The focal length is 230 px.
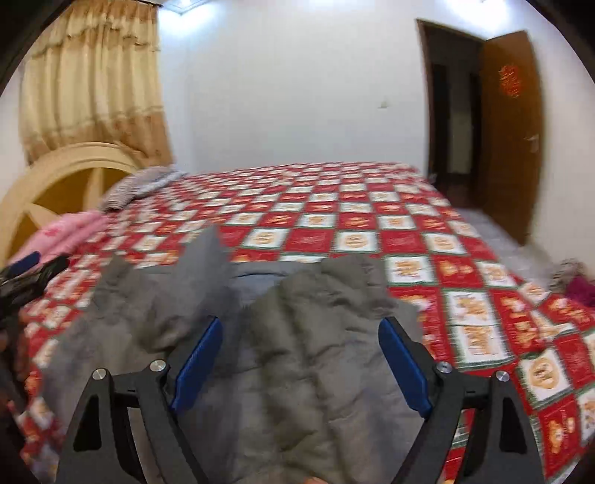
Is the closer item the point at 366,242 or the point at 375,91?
the point at 366,242

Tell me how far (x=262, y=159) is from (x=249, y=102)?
628 mm

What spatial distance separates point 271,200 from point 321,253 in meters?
0.357

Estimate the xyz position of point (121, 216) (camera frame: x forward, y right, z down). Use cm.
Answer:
(86.4, -88.5, -19.6)

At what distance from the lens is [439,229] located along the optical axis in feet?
1.487

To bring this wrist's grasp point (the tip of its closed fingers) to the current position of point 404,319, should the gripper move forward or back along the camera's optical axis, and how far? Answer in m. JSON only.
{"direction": "forward", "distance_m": 0.097}

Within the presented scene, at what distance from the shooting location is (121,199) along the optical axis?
1016 millimetres

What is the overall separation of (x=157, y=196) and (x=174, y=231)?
0.680m

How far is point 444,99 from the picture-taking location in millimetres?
2436

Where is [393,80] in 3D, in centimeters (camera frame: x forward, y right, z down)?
(148.5, 84.1, -158.1)

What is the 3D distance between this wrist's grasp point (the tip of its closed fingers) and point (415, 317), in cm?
16.5

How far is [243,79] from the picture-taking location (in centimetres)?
169.9

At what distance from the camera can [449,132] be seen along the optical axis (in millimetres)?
2716

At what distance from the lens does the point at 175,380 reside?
62 millimetres

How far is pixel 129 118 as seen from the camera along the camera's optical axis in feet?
3.894

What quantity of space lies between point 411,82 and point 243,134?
172.4 centimetres

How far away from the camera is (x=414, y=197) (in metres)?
0.632

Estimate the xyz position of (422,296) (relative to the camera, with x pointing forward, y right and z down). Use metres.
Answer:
(0.296, 0.178, 0.059)

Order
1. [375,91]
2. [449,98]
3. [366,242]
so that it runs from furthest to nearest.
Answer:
[449,98], [375,91], [366,242]

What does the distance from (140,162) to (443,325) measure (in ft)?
6.668

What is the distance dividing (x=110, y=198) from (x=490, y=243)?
2.784 meters

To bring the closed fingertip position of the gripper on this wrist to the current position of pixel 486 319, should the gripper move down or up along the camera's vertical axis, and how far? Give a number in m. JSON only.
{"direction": "down", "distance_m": 0.052}

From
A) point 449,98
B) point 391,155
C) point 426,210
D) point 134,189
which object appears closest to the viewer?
point 426,210

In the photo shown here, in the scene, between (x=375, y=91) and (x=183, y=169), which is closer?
(x=375, y=91)

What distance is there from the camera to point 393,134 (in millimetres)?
1774

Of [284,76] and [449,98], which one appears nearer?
[284,76]

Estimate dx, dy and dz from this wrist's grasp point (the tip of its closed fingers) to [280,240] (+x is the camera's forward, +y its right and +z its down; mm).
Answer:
(348, -43, -70)
